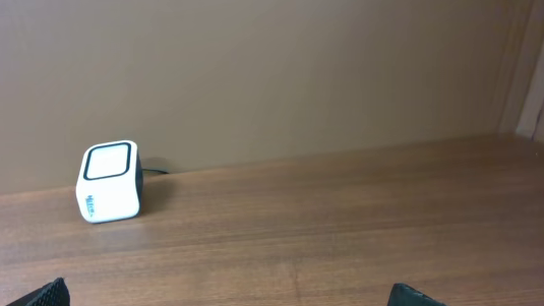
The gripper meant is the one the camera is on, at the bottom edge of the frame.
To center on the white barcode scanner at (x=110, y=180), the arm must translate left.
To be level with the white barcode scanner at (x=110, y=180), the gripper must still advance 15 inches.
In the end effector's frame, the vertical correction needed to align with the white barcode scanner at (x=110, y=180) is 5 inches down.
